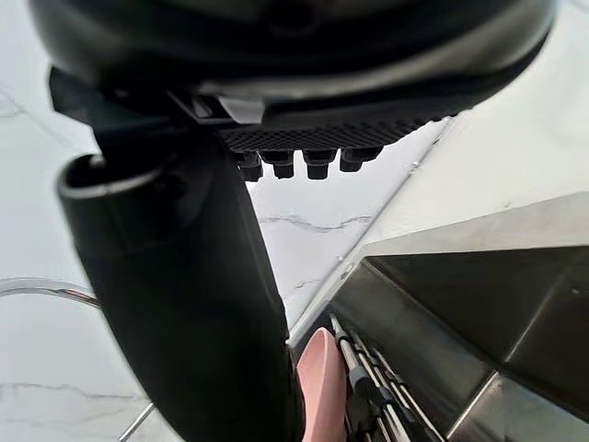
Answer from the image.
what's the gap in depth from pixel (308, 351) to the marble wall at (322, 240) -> 8 inches
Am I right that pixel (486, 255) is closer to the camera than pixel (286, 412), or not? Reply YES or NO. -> NO
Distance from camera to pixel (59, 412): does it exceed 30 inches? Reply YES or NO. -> NO
